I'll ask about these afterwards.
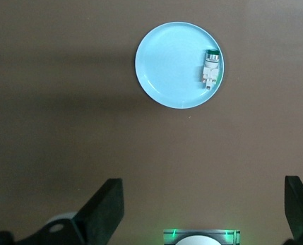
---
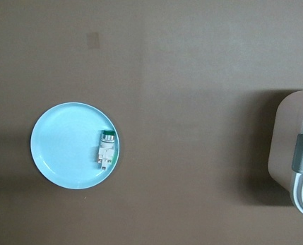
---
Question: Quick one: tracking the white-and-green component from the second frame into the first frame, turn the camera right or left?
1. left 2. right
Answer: 2

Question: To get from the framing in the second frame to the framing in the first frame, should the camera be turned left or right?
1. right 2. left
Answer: 2

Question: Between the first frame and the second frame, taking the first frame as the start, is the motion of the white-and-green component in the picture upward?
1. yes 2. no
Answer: 2

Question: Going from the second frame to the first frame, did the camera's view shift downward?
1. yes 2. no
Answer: 1

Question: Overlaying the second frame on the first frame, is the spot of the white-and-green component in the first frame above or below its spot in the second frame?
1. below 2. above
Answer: 2

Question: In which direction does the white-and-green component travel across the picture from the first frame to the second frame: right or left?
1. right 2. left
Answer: 2

